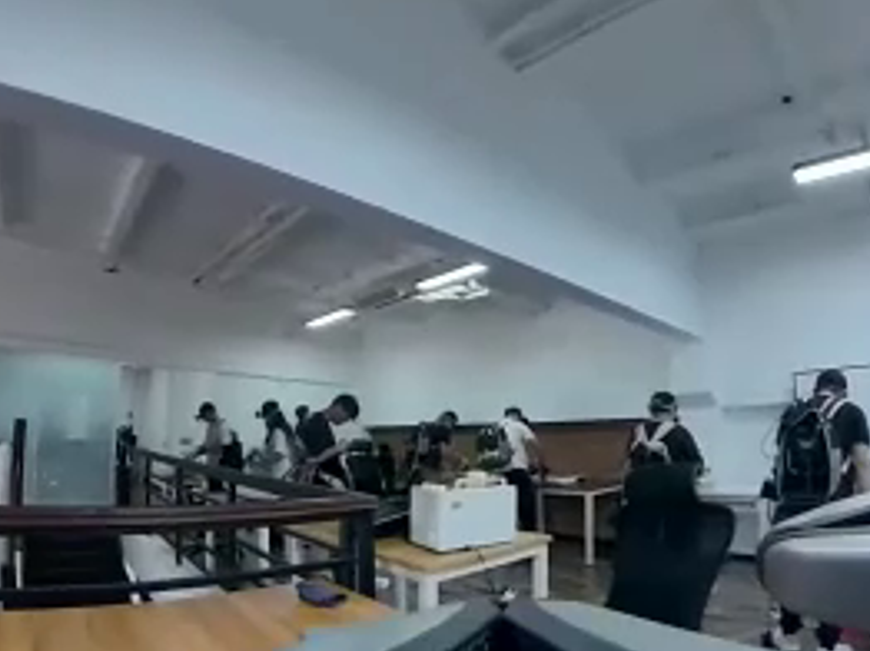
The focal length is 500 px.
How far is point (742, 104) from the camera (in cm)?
306.5
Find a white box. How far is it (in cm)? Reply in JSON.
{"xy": [453, 519], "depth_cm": 202.2}
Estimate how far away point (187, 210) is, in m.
4.622
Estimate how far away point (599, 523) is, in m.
4.856
